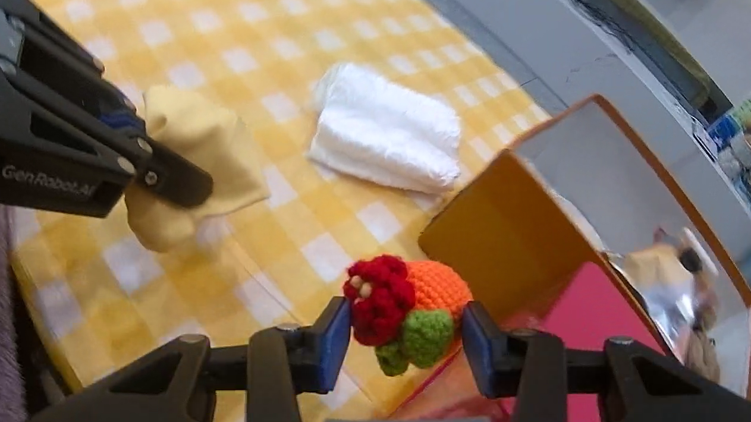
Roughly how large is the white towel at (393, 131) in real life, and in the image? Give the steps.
Real size ~ 12.0 cm
Edge pixels: (317, 108), (457, 151)
Size in pixels = sqrt((457 - 317)**2 + (151 - 108)**2) = 146 px
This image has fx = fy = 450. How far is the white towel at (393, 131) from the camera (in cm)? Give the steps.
Distance from the camera = focal length * real size / size in pixels = 450 * 12.0 / 146 = 37.0 cm
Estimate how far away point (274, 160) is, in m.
0.316
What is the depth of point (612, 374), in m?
0.076
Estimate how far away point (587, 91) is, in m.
1.559
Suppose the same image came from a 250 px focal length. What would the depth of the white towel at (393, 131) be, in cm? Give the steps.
Distance from the camera = focal length * real size / size in pixels = 250 * 12.0 / 146 = 20.5 cm
